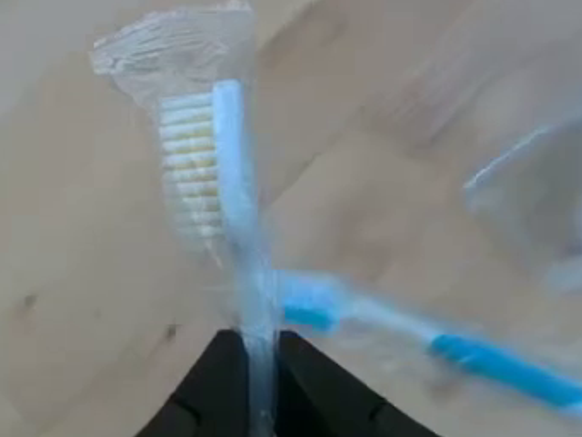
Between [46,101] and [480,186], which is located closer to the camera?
[46,101]

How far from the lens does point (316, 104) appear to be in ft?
0.723

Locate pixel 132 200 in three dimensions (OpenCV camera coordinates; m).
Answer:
(-0.058, -0.007, 0.197)

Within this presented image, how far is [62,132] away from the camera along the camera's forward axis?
19.9 centimetres

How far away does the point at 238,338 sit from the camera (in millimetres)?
101

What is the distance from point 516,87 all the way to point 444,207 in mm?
61

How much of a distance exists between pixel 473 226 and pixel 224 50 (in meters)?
0.116

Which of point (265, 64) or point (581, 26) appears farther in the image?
point (581, 26)

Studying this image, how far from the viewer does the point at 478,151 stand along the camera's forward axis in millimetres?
227

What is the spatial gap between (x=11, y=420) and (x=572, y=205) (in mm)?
219

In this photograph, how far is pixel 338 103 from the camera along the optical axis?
222mm

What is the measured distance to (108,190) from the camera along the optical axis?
0.196m

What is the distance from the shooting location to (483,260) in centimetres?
21.5

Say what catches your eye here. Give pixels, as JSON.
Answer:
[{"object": "wrapped toothbrush", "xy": [221, 164]}]

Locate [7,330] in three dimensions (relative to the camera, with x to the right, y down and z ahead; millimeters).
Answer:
(-97, 38, 176)

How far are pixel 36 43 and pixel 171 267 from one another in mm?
103

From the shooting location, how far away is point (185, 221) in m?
0.198

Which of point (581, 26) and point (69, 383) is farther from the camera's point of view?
point (581, 26)
